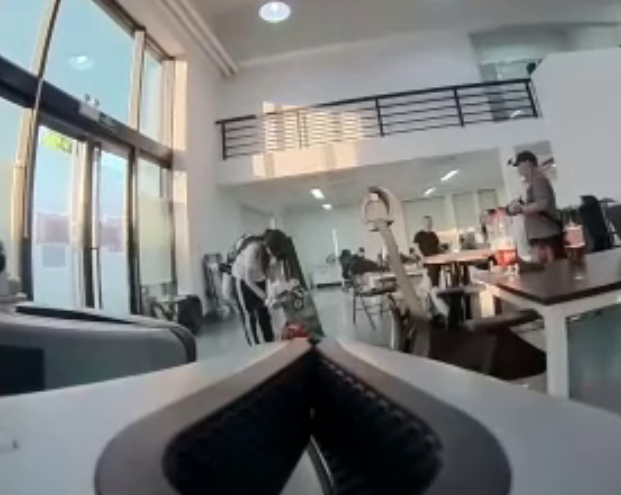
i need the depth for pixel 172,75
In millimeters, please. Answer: 4945 millimeters
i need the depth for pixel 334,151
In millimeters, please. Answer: 5862 millimeters
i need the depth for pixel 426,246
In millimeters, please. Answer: 5666 millimeters
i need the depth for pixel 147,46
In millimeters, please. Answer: 4377 millimeters
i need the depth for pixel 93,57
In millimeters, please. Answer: 3207 millimeters
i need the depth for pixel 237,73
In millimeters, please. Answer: 6150 millimeters
